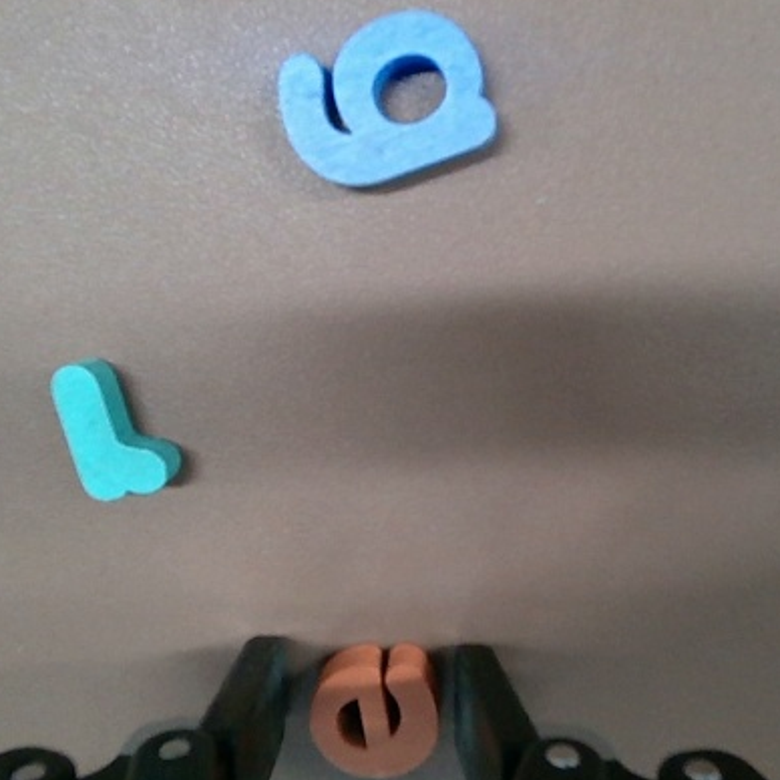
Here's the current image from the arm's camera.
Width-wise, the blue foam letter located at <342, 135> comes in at one inch.
